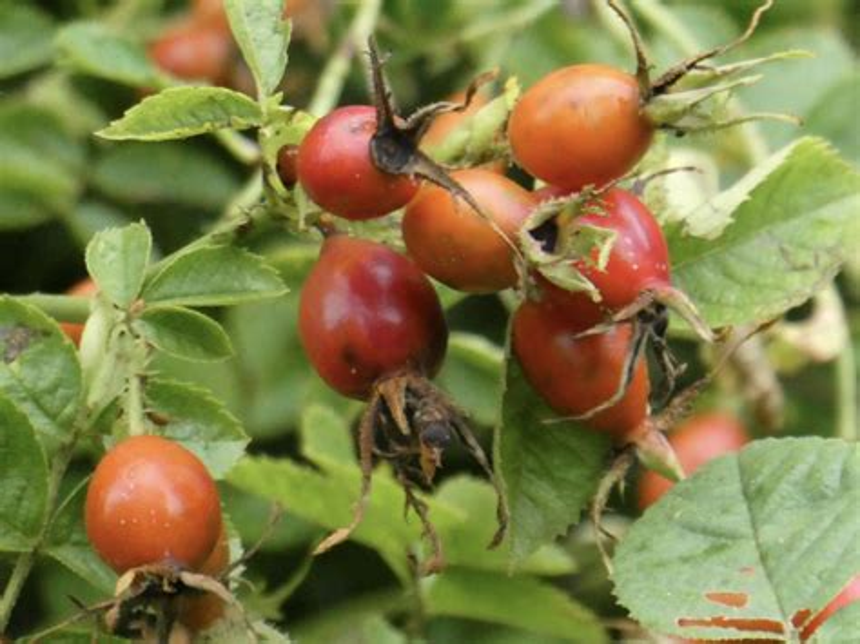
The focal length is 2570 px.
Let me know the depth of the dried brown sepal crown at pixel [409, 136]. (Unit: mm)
The dried brown sepal crown at pixel [409, 136] sits about 238 millimetres away.
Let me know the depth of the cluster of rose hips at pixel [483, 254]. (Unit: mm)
The cluster of rose hips at pixel [483, 254] sits about 243 millimetres away.
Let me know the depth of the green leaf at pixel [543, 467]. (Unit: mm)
The green leaf at pixel [543, 467] sits about 261 millimetres away.
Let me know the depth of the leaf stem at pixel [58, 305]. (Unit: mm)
The leaf stem at pixel [58, 305] sits about 269 millimetres away.
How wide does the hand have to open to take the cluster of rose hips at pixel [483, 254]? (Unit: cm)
Looks like 4.9 centimetres.
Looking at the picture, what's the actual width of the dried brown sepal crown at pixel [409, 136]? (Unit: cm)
Around 1.4 centimetres across.
